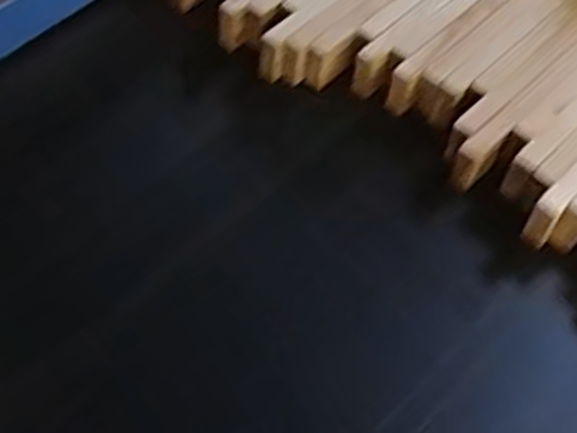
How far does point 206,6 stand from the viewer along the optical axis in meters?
0.830

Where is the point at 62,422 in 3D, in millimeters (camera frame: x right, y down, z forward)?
(-163, 148, 597)

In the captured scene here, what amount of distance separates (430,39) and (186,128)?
234mm

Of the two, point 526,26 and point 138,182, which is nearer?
point 138,182

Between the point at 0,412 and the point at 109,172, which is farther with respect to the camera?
the point at 109,172

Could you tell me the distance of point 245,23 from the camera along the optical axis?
0.787m

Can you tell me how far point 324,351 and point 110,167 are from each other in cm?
23.8

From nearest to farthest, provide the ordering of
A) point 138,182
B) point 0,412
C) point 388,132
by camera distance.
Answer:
1. point 0,412
2. point 138,182
3. point 388,132

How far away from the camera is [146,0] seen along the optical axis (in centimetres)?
83.8

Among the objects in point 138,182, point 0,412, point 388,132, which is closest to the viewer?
point 0,412

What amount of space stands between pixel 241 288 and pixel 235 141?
15.6cm

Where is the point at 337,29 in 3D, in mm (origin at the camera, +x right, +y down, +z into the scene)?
(44, -171, 764)

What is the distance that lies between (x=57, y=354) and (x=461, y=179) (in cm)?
35.9

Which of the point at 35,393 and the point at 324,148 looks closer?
the point at 35,393

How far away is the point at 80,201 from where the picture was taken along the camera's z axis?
0.692m

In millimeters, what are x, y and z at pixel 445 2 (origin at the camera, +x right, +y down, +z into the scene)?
(146, -201, 790)

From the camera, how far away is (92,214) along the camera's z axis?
2.265 ft

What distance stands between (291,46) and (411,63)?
0.108 m

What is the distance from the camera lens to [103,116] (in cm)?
72.7

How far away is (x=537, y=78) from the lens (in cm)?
74.5

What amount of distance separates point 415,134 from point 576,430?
28.9 cm

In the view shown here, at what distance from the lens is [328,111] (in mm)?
783

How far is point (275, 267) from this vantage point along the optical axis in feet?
2.213
